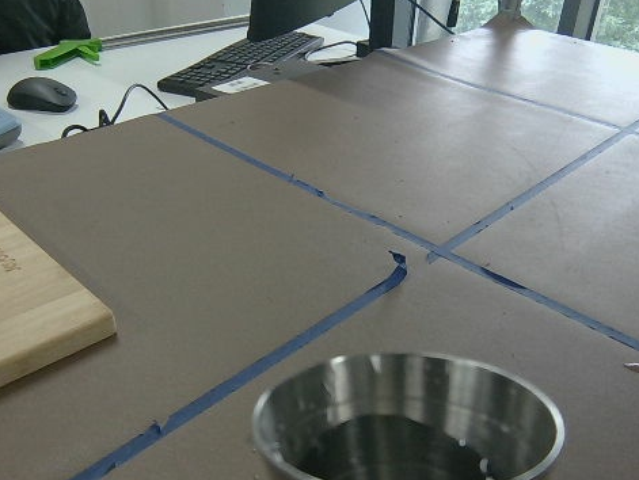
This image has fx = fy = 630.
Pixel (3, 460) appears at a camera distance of 0.32 m.
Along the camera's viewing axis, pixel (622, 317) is 0.44 m out.
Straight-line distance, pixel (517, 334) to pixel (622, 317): 0.08 m.
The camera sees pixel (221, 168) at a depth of 0.62 m.
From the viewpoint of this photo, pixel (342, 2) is 1.10 m away.
